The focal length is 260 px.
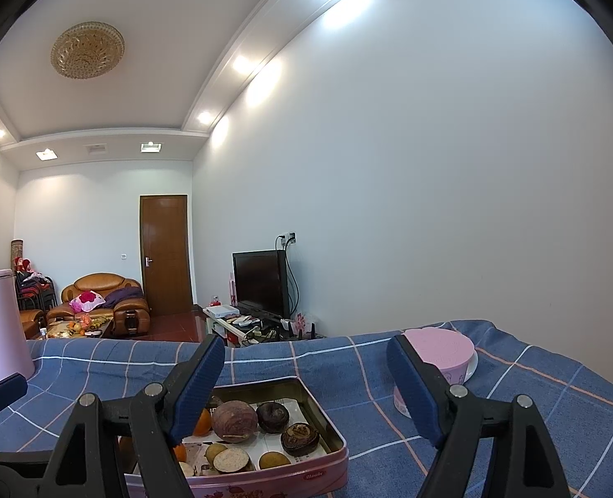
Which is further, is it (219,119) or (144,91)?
(219,119)

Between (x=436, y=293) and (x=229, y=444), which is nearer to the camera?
(x=229, y=444)

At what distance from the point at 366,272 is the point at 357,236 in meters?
0.19

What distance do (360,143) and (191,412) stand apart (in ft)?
4.49

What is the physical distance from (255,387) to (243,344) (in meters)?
1.41

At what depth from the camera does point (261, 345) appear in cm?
36.0

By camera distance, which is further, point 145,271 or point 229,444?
point 145,271

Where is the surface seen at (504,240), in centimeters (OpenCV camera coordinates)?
(70.0, -4.8, 70.2)

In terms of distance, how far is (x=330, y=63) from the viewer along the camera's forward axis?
1.37 meters

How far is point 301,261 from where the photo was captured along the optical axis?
5.486ft

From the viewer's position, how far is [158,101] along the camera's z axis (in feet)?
8.03

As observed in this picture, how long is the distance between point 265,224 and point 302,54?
1.47 metres

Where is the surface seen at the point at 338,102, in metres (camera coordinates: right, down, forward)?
(0.191, -0.887, 1.348)

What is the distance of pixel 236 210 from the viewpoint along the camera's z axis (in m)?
2.53

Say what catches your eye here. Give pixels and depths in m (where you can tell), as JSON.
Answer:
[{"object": "tin", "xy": [260, 487]}, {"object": "pink lidded tub", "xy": [442, 353], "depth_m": 0.234}, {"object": "purple fruit", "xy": [235, 421], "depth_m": 0.200}]

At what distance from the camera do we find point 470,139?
0.78 meters

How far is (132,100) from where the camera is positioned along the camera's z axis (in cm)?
222.3

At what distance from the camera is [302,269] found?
1654 mm
